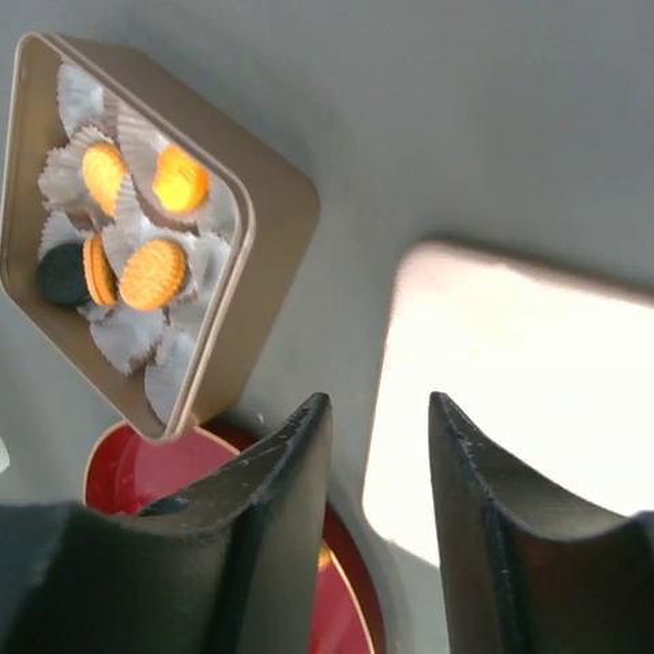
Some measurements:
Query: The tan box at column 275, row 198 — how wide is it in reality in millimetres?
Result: roughly 198 millimetres
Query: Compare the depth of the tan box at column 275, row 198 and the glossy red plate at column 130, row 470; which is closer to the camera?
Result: the tan box
